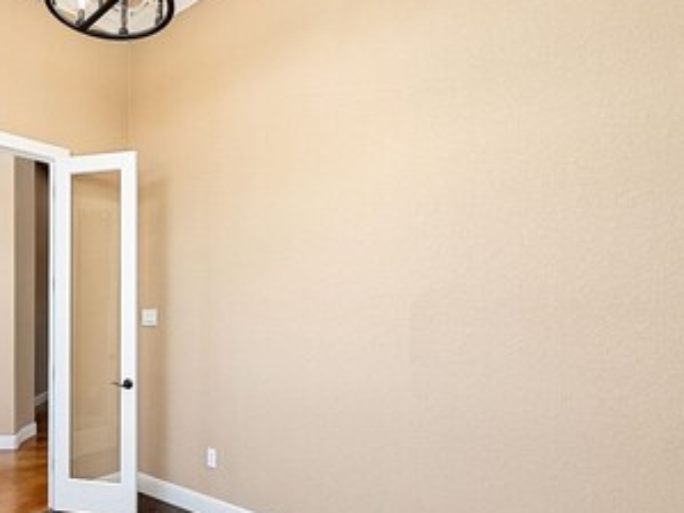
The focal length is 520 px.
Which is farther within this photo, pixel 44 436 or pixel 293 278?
pixel 44 436

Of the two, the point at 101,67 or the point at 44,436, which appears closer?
the point at 101,67

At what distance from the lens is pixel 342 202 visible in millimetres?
2890

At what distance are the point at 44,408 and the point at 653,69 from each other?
603 centimetres

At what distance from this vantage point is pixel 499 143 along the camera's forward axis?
256cm

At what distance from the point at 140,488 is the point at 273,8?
3.32m

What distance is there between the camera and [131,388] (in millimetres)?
3039

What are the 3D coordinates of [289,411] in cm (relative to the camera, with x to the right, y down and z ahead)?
(-33, 89, 294)

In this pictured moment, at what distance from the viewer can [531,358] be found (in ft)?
7.93

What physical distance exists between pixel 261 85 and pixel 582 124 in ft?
5.48

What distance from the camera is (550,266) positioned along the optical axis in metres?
2.42

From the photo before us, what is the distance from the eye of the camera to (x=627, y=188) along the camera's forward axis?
2335 mm

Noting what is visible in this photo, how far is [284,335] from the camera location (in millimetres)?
2996

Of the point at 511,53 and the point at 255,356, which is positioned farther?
the point at 255,356

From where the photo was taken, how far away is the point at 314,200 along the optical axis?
2969 mm

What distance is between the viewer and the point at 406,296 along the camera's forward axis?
8.79 feet

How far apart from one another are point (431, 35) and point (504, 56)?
0.36 m

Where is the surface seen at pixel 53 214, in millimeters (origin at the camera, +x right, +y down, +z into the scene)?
(-1939, -297, 3145)

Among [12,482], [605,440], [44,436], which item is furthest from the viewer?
[44,436]

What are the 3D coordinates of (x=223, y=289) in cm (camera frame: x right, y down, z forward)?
(-79, 22, 323)

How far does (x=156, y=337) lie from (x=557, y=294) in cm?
243

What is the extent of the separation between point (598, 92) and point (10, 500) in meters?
4.00

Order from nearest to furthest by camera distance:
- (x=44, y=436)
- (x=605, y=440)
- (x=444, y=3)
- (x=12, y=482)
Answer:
(x=605, y=440)
(x=444, y=3)
(x=12, y=482)
(x=44, y=436)
